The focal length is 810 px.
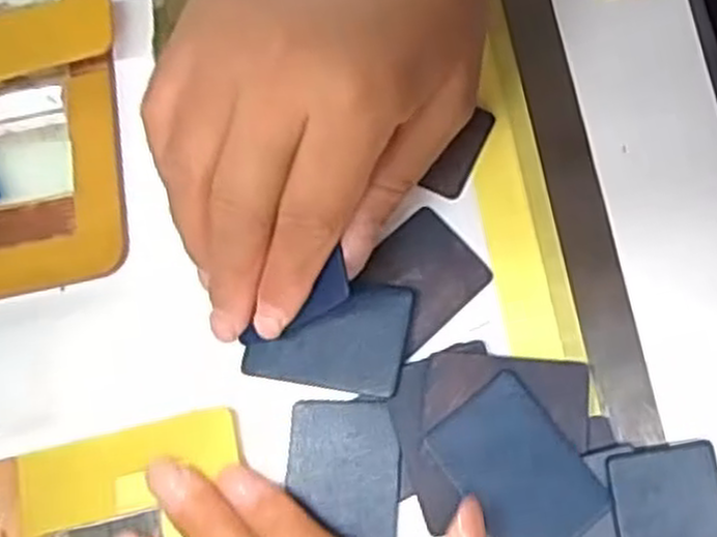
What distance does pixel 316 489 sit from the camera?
0.869 ft

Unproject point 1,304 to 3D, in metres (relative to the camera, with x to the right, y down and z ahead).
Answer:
(-0.114, 0.010, 0.298)

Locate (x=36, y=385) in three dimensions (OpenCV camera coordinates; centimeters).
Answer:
(-10.0, 3.6, 29.1)

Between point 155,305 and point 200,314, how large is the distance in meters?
0.02

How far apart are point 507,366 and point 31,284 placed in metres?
0.16

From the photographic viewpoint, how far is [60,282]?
29.4 centimetres

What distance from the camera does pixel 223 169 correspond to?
23.6 centimetres

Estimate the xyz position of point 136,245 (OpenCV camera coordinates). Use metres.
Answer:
(-0.071, -0.009, 0.291)

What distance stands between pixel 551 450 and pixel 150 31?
0.21 m

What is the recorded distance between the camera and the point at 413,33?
22.5cm

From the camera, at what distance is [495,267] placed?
0.27 metres

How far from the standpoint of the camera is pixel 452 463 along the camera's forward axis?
0.834ft

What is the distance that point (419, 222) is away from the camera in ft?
0.91

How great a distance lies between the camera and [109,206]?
11.59 inches

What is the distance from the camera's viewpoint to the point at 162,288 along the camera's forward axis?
28.8 centimetres
